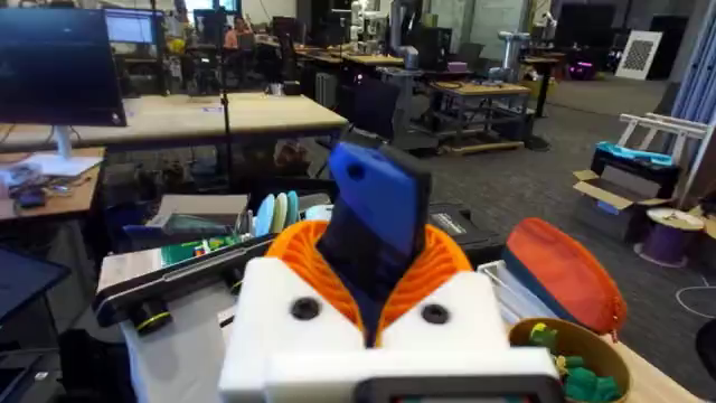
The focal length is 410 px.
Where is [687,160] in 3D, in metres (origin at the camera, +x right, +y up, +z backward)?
(2.305, 0.250, -2.895)

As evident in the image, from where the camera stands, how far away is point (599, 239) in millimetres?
2757

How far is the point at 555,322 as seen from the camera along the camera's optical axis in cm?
56.0

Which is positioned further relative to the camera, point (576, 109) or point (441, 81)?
point (576, 109)

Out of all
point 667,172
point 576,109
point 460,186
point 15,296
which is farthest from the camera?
point 576,109

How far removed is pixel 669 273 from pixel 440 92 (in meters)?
2.75

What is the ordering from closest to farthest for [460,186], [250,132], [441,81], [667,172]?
[250,132] < [667,172] < [460,186] < [441,81]

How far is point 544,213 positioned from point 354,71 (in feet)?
8.14

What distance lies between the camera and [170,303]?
0.868 ft

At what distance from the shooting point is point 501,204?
3.17 metres

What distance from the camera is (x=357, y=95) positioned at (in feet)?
10.23

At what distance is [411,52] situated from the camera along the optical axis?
405.6cm

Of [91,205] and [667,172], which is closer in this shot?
[91,205]

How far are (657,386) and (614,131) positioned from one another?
591.4cm

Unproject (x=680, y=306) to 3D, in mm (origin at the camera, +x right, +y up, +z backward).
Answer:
(1664, -578, -2134)

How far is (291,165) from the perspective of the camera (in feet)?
8.83

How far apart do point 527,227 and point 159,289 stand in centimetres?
63.5

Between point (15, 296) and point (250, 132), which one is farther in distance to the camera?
point (250, 132)

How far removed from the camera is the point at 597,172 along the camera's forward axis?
323.9cm

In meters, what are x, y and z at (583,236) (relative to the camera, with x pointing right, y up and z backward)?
(1.499, -0.279, -2.776)

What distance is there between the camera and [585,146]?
483.7 centimetres

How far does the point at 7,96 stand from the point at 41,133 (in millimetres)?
421

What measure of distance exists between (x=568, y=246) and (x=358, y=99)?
2.62m
